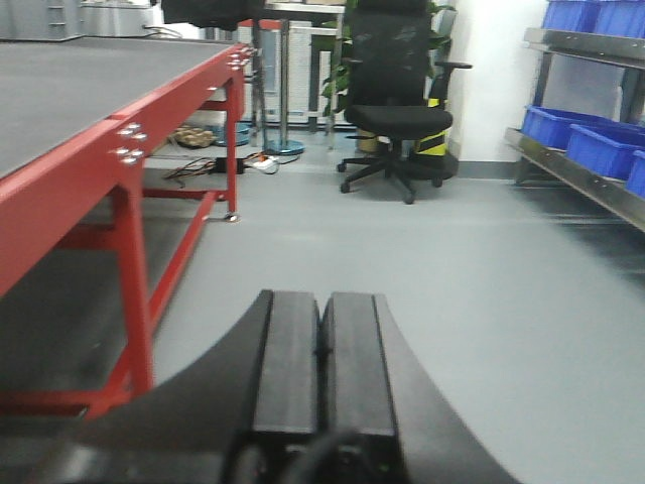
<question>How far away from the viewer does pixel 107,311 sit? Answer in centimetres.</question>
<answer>approx. 166.6 cm</answer>
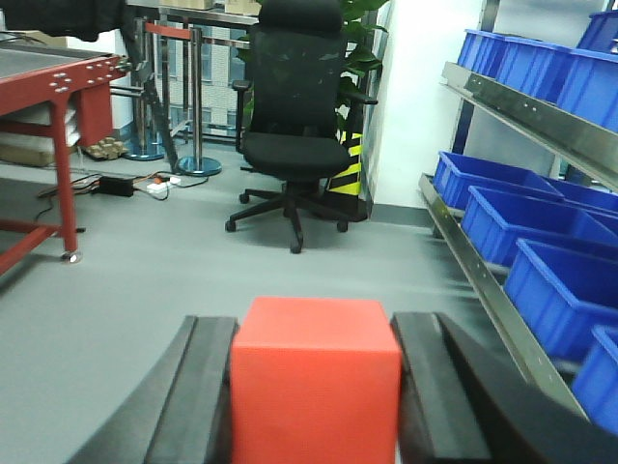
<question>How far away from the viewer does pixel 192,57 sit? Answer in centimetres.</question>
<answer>approx. 277.7 cm</answer>
